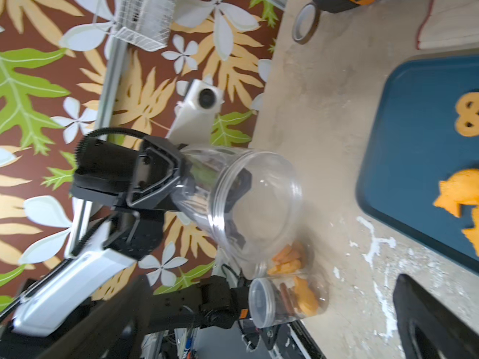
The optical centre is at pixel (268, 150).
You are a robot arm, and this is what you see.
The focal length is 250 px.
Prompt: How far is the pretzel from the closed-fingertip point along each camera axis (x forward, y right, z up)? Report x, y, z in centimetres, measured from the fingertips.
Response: (18.4, 23.4, 8.9)

